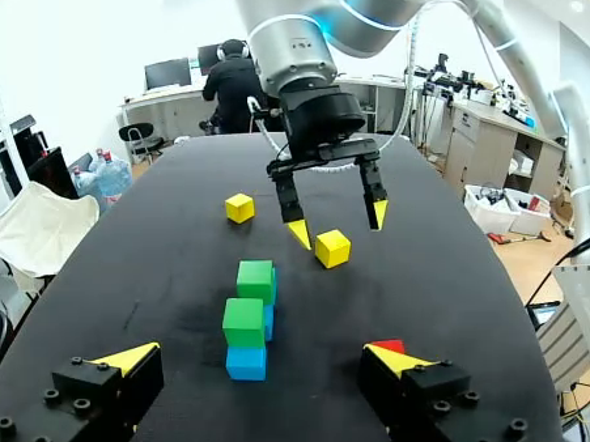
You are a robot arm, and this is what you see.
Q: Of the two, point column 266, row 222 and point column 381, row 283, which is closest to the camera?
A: point column 381, row 283
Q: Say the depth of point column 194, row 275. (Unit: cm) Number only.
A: 31.9
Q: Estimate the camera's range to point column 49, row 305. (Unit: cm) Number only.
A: 25.4
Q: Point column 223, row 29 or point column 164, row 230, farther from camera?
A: point column 223, row 29
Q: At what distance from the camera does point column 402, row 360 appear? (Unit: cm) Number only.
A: 8.3
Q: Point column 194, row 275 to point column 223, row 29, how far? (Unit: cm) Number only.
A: 308.6
